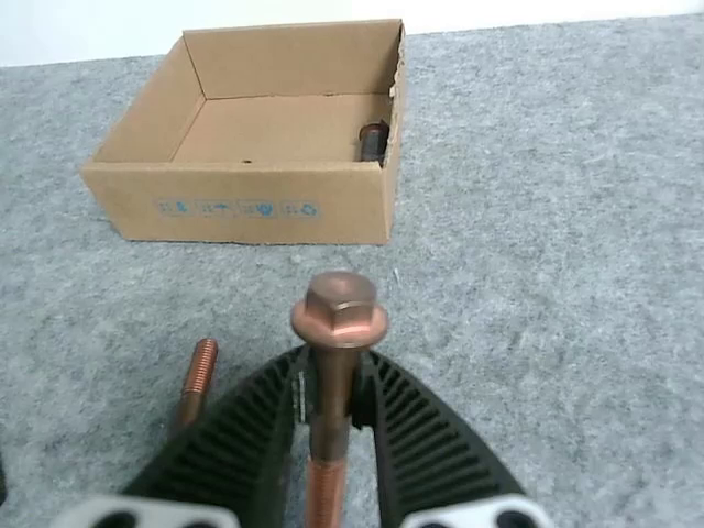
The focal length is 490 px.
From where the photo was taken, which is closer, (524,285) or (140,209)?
(524,285)

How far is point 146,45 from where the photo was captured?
16.99 inches

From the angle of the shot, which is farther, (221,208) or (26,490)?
(221,208)

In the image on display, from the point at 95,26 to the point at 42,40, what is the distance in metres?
0.05

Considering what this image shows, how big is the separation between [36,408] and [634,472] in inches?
9.50

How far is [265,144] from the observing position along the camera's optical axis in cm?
32.7

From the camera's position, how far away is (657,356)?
0.20 meters

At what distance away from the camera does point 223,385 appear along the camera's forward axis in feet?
0.70

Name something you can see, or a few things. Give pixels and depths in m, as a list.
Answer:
- copper bolt (336,331): 0.110 m
- box (238,204): 0.247 m

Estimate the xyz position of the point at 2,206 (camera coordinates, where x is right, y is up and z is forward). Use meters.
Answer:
(-0.230, 0.037, 0.315)

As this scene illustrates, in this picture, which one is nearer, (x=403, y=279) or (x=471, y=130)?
(x=403, y=279)

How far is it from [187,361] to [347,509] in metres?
0.10

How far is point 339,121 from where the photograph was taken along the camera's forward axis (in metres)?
0.34

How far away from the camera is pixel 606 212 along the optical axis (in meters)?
0.26

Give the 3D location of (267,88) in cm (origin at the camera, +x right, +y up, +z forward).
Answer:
(-6.9, 12.7, 35.9)

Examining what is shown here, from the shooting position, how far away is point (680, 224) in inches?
9.78

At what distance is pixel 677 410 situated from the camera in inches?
7.36

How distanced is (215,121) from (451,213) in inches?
7.37
